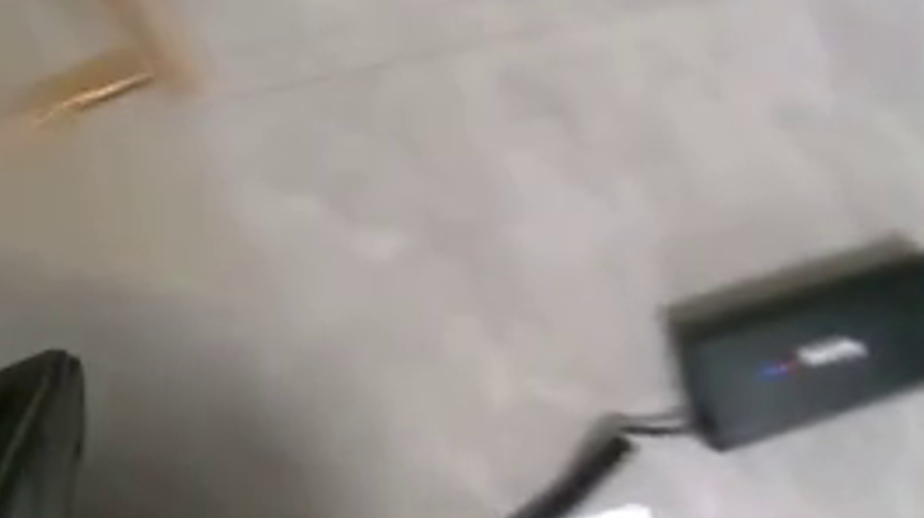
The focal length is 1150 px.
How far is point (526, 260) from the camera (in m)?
0.86
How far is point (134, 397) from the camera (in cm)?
83.4
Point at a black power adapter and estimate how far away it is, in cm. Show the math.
Pixel: (820, 337)
Opposite edges: (798, 266), (842, 410)
Span in the image = √((842 - 798)² + (410 - 266)²) = 151 px
Physical span ≈ 11.8 cm
Depth = focal length · physical span / span in the image = 1150 · 11.8 / 151 = 89.9 cm
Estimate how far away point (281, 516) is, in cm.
87.7
